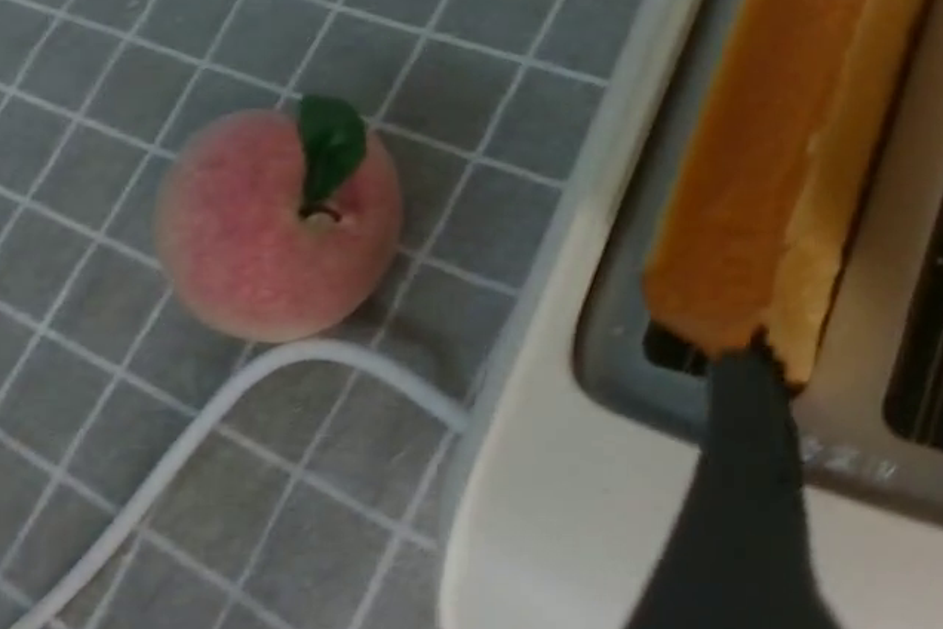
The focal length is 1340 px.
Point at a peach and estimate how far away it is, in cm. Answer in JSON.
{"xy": [278, 221], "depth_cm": 42.2}
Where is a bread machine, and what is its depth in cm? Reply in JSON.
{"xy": [561, 512], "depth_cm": 21.7}
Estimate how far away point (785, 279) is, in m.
0.17
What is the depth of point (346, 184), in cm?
43.2
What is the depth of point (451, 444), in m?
0.42
